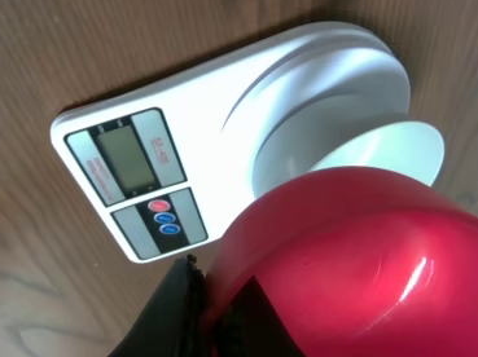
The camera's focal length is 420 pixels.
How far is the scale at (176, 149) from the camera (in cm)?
26.4
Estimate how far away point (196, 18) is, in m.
0.226
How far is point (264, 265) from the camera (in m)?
0.075
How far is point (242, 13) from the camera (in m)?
0.234
